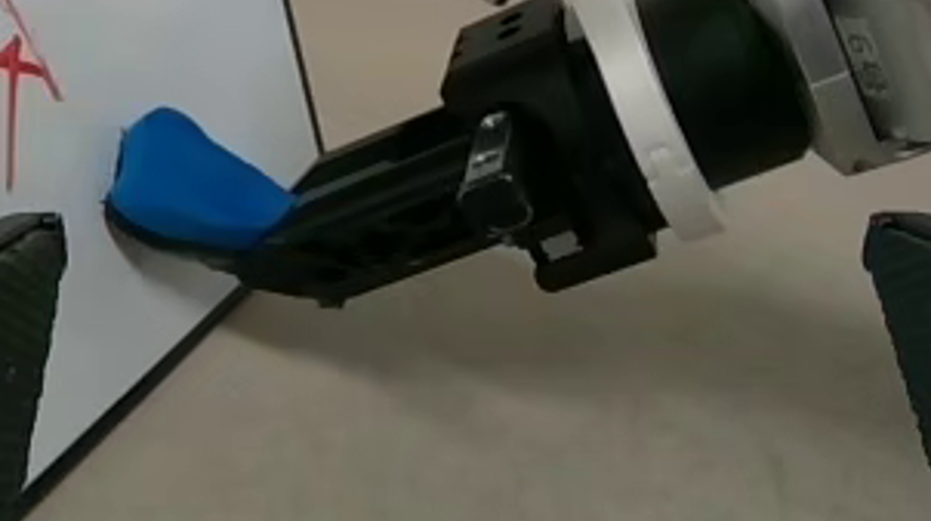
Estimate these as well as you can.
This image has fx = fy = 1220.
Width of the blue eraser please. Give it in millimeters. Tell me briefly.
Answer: Around 39 millimeters across.
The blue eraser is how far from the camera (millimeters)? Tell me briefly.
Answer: It's 290 millimeters away.
